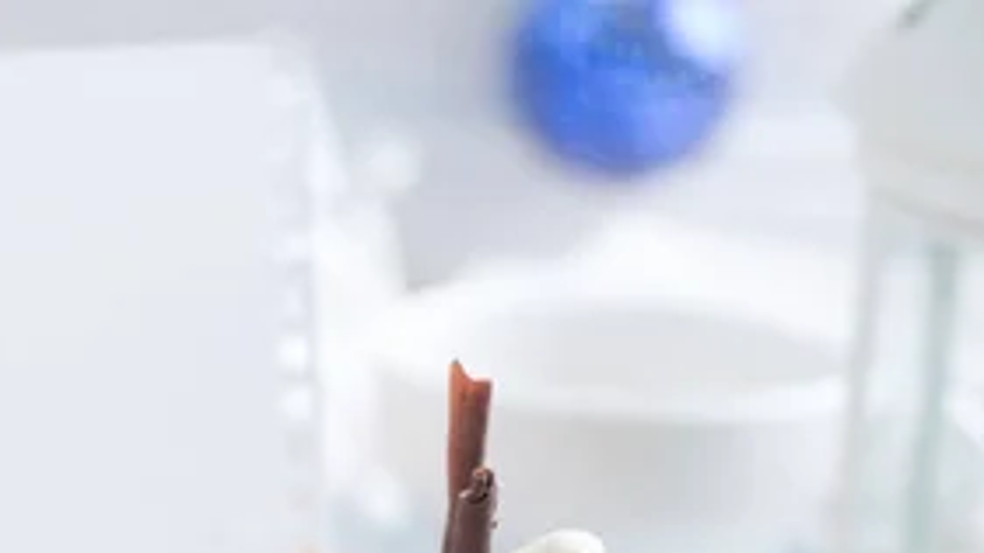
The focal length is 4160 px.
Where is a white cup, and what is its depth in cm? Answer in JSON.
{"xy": [625, 425], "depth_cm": 79.4}
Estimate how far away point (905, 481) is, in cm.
76.1
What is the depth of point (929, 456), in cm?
75.7
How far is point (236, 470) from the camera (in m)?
0.72
